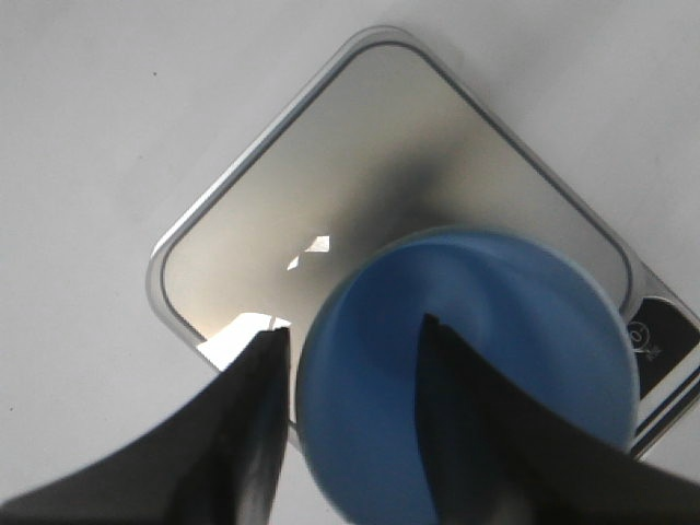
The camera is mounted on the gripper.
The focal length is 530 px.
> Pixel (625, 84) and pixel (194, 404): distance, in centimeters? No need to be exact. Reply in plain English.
roughly 22 centimetres
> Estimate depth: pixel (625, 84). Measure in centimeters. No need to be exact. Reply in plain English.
Looks like 23 centimetres.
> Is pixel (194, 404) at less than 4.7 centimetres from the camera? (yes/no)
No.
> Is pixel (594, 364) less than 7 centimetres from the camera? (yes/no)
No.
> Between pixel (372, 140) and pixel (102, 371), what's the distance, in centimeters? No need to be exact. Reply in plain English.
~16 centimetres
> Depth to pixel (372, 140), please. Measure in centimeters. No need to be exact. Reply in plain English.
That's 20 centimetres.
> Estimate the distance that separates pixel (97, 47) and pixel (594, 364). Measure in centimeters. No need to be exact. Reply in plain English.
My estimate is 23 centimetres.
